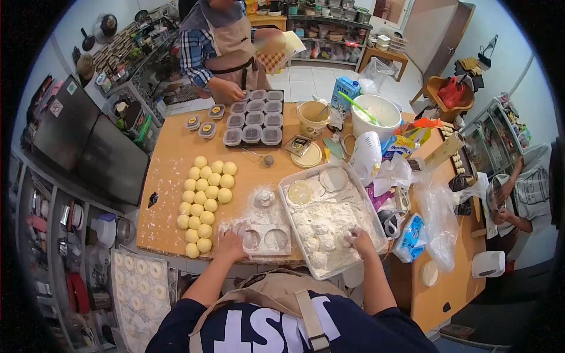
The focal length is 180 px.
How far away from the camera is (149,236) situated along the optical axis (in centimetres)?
58.3

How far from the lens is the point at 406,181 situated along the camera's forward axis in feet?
1.87

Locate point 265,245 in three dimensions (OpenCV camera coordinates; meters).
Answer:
(-0.072, 0.213, 0.592)

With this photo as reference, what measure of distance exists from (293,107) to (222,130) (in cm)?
34.9

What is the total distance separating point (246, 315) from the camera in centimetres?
21.9

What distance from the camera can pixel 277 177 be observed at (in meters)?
0.70

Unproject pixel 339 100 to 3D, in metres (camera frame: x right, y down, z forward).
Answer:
(0.240, -0.373, 0.738)

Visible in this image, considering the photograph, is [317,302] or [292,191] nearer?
[317,302]

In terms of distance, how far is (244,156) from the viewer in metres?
0.72

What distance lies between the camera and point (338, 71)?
2010 mm

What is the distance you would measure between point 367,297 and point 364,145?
467 mm

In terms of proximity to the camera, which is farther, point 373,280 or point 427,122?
point 427,122

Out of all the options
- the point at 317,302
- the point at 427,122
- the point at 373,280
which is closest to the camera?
the point at 317,302

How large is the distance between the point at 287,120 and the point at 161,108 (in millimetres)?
1743

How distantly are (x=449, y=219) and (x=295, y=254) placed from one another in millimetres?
726

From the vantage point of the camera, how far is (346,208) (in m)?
0.63

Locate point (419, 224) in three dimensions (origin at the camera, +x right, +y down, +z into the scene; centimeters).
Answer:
(52.1, 16.1, 55.6)

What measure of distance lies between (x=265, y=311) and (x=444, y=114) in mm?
2401

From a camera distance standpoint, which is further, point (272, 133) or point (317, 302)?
point (272, 133)

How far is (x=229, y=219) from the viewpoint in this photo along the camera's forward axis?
627 mm

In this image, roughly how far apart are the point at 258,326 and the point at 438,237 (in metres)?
0.72

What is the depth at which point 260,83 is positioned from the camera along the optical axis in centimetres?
98.0

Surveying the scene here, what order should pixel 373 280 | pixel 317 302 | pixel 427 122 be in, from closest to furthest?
pixel 317 302 < pixel 373 280 < pixel 427 122
